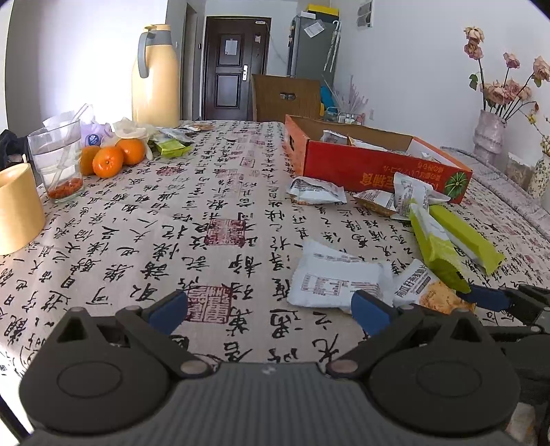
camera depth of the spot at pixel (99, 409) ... 0.036 m
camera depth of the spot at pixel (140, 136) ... 0.386 m
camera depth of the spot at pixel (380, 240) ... 0.265 m
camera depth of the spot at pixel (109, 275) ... 0.185 m
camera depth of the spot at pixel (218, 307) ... 0.175 m
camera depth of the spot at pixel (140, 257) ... 0.207 m
